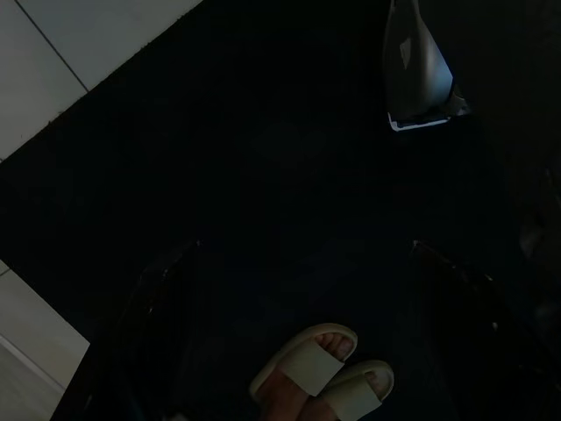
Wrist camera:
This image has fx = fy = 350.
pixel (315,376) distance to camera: 55cm
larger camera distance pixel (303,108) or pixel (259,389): pixel (259,389)
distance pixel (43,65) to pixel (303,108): 34cm
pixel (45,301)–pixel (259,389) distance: 37cm
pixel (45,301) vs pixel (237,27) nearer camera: pixel (237,27)
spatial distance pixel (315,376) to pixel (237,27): 52cm
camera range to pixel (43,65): 44cm
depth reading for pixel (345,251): 53cm
